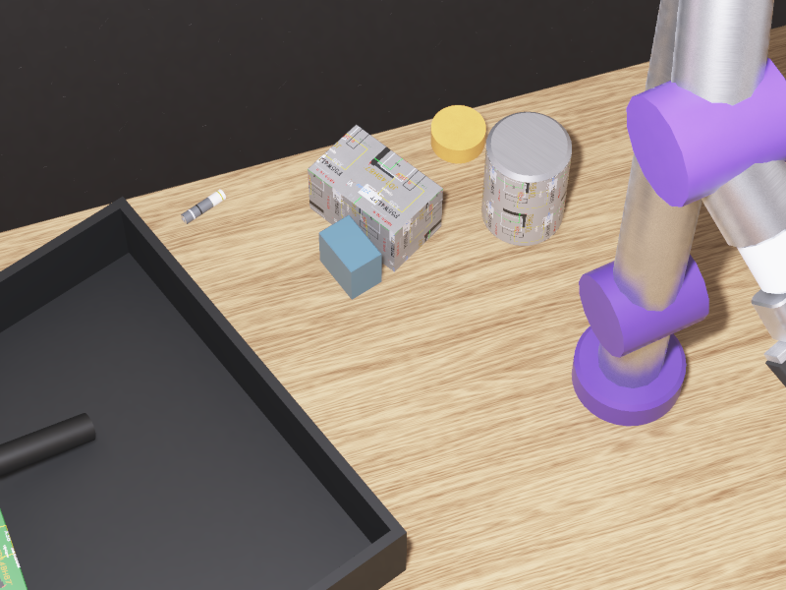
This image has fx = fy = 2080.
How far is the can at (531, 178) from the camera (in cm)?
178.3
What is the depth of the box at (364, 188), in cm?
184.9
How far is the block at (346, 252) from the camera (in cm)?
188.1
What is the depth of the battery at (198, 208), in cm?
190.7
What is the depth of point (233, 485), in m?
1.738
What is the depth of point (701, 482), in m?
1.744
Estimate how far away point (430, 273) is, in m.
1.847
